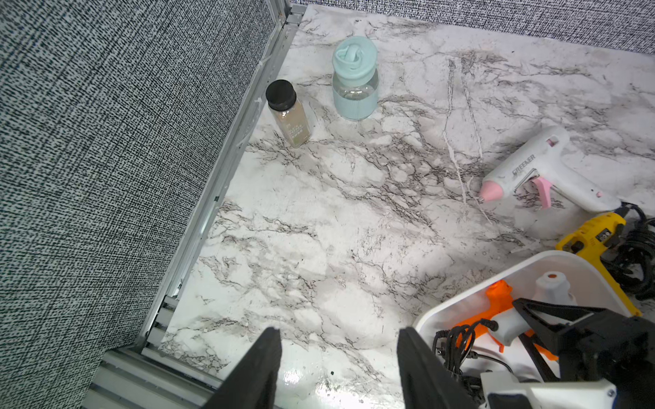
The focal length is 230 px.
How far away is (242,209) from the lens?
15.45 inches

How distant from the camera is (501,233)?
0.35m

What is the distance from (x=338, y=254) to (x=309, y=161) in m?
0.16

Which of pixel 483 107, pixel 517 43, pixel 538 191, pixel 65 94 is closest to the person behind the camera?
pixel 65 94

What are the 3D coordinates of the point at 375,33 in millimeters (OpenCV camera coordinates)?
(82, -333, 462)

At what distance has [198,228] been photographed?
40.5cm

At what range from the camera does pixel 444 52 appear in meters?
0.44

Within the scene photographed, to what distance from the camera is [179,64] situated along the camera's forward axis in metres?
0.36

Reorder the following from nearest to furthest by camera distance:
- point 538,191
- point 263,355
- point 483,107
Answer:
point 263,355 → point 538,191 → point 483,107

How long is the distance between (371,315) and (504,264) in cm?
20.7

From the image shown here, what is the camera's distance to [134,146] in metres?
0.33

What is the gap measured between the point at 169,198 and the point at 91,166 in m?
0.12

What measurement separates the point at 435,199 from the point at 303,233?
0.22 metres

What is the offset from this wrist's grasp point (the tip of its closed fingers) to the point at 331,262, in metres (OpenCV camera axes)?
(-0.004, 0.028, 0.262)

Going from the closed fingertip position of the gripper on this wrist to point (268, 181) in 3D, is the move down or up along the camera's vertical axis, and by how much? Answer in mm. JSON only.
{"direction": "up", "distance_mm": 95}

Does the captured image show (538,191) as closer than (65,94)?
No

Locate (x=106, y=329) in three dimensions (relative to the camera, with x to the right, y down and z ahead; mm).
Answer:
(-345, 171, 344)

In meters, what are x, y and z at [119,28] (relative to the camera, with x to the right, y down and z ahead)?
(-0.263, -0.206, 0.280)

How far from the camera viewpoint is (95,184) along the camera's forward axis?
0.960ft

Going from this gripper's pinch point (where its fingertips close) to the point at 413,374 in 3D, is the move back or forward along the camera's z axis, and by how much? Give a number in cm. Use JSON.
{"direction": "back", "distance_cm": 2.0}

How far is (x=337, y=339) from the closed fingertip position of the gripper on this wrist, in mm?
266

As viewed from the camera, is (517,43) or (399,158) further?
(517,43)

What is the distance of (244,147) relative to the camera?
42.3cm

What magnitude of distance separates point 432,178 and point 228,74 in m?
0.42

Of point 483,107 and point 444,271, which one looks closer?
point 444,271

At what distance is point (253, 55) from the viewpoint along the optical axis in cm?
49.9

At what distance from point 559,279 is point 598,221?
0.15 metres
